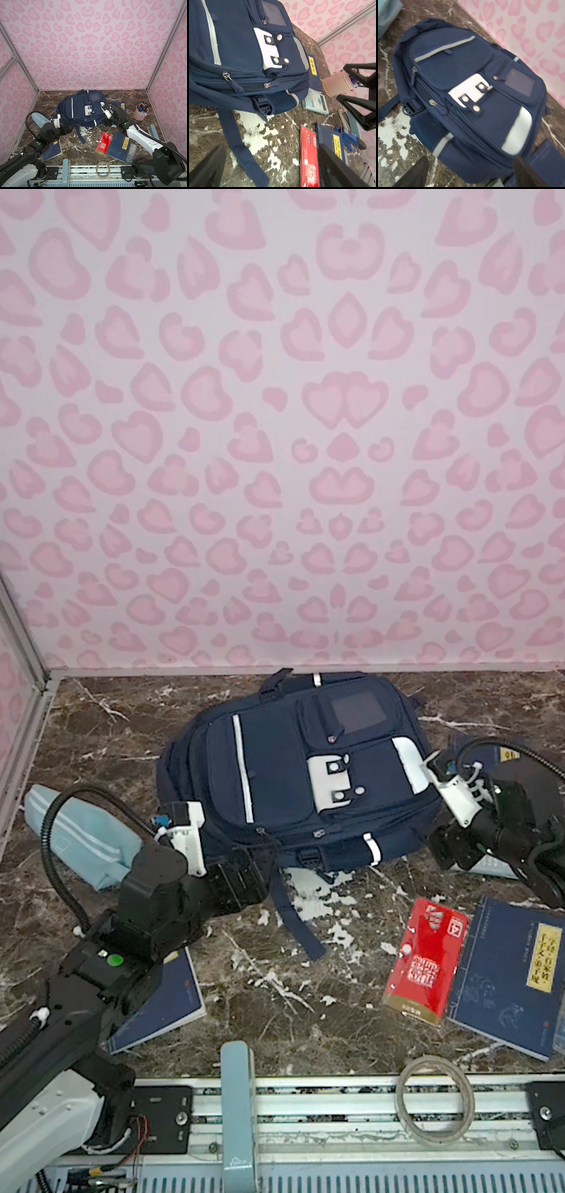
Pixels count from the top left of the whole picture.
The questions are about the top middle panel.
Compared with the fingertips, the loose navy strap at column 239, row 142 sits off to the side by 5 centimetres to the left.
The forward distance from the fingertips along the gripper's pointing direction to the loose navy strap at column 239, row 142 is 8 centimetres.
Distance from the claw tips to the pale grey calculator at column 315, row 101 is estimated at 37 centimetres.
